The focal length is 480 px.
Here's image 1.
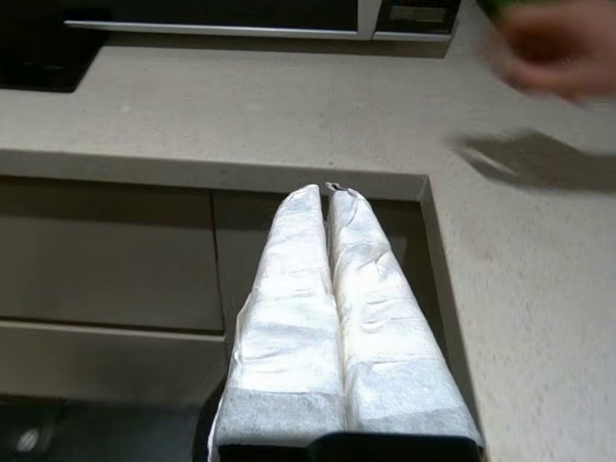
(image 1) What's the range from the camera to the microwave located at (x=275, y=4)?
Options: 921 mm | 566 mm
566 mm
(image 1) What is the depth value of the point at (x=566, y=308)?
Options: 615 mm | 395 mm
395 mm
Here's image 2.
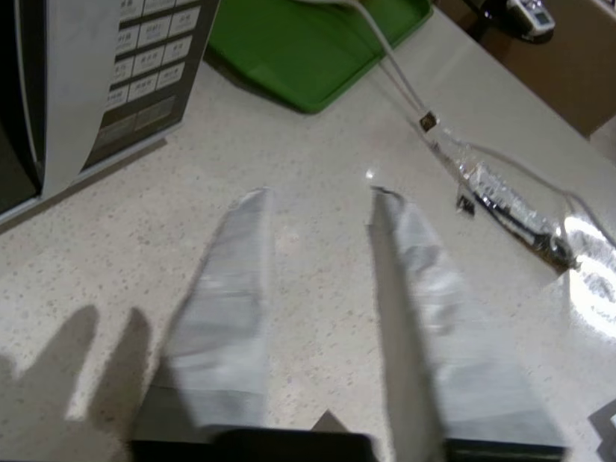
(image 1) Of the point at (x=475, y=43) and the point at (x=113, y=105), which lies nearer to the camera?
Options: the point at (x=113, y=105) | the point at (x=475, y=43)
the point at (x=113, y=105)
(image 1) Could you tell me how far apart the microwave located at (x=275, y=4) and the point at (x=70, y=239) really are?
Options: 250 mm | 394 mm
394 mm
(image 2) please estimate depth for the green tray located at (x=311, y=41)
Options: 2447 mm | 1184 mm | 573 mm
573 mm
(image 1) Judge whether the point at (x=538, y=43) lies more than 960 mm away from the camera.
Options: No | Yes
No
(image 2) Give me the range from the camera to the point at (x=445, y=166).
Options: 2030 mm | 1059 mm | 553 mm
553 mm
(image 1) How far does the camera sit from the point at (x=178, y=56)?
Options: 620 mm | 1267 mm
620 mm
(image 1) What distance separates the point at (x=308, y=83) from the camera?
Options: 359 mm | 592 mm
592 mm
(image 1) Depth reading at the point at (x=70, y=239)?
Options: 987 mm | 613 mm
613 mm
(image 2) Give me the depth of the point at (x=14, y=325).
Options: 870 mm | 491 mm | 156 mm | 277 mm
277 mm
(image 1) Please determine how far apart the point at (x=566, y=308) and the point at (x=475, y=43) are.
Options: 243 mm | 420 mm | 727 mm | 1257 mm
420 mm
